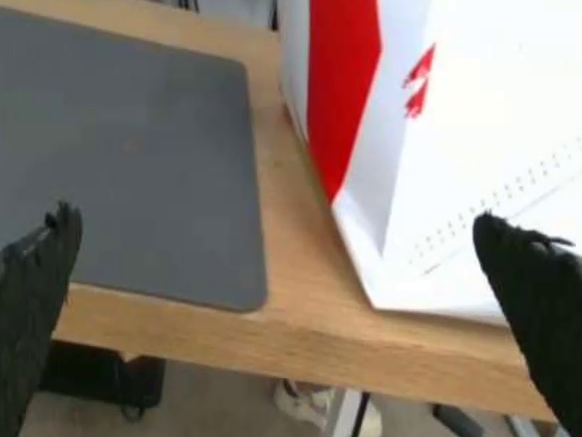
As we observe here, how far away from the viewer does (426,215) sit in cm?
22.0

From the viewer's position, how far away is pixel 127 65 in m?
0.448

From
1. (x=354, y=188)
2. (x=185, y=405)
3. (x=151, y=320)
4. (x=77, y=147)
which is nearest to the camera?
(x=151, y=320)

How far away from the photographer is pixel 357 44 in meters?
0.230

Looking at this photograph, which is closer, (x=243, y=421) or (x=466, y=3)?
(x=466, y=3)

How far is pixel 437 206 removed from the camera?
0.219 meters

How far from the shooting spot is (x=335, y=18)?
0.242m

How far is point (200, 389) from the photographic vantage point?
1.282 metres

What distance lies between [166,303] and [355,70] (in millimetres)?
119

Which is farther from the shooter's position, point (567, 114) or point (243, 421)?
point (243, 421)

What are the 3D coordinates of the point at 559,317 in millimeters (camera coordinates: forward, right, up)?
(102, 54, -15)

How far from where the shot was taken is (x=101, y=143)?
30.4cm

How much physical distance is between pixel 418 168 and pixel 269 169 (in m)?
0.143

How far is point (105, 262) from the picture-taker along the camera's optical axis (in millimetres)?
208

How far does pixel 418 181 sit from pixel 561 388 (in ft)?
0.397

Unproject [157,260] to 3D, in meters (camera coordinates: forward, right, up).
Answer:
(0.219, -0.062, -0.015)

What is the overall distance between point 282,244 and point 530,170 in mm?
117
